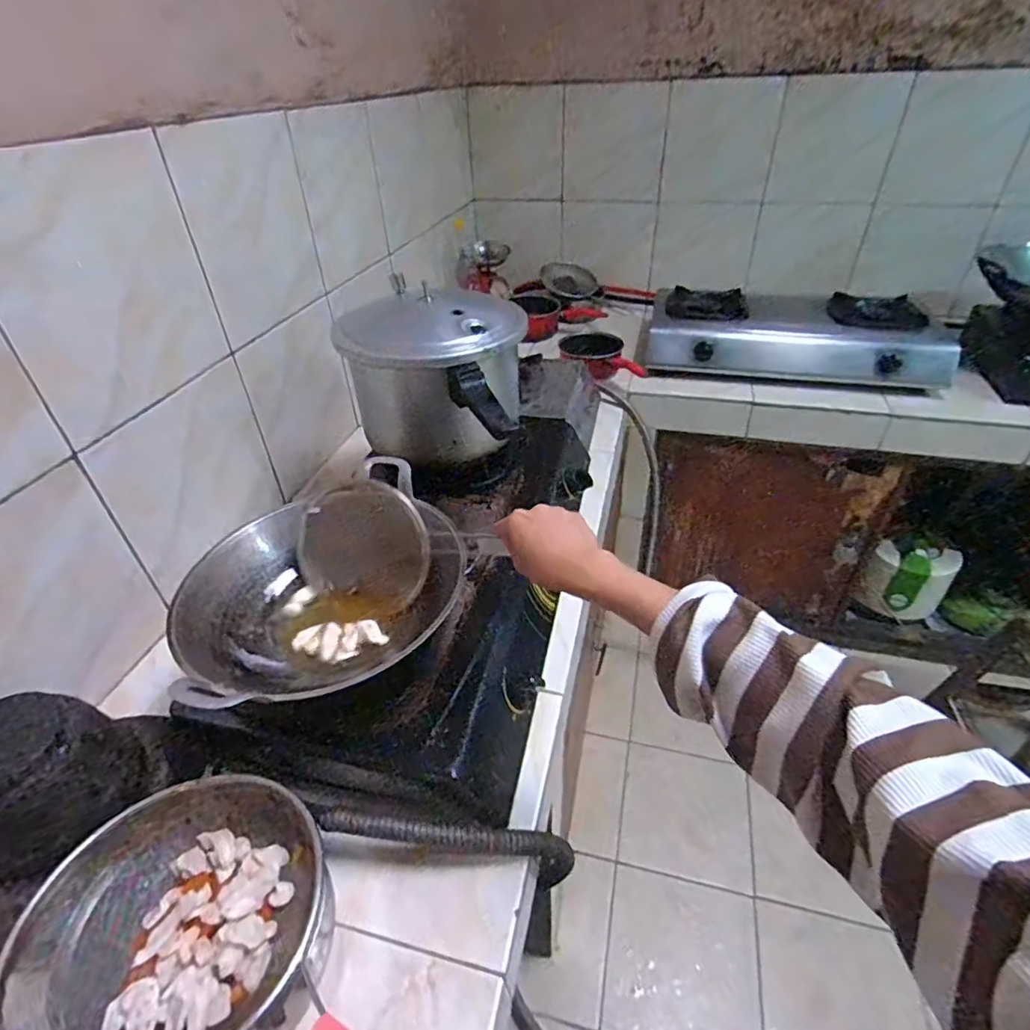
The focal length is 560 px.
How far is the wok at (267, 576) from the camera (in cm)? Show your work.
Edges: (170, 690), (459, 532)
Real span: about 36.4 cm
Span in the image = sqrt((459 - 170)^2 + (690 - 532)^2) = 329 px
Distance from the camera = focal length * real span / span in the image = 560 * 36.4 / 329 = 62.0 cm
